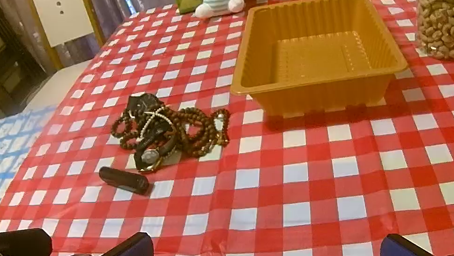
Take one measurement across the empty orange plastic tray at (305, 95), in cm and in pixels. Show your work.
True size ≈ 21.2 cm
Edge pixels: (234, 69), (395, 41)
Size in pixels = √((395 - 234)² + (69 - 41)²) = 163 px
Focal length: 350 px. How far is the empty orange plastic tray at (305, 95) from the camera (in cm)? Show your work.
Distance from the camera = focal length · true size / size in pixels = 350 · 21.2 / 163 = 45.5 cm
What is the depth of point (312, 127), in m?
0.426
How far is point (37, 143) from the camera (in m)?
0.537
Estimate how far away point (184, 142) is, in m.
0.439
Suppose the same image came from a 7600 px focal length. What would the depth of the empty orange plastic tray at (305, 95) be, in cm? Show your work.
Distance from the camera = focal length · true size / size in pixels = 7600 · 21.2 / 163 = 988.5 cm
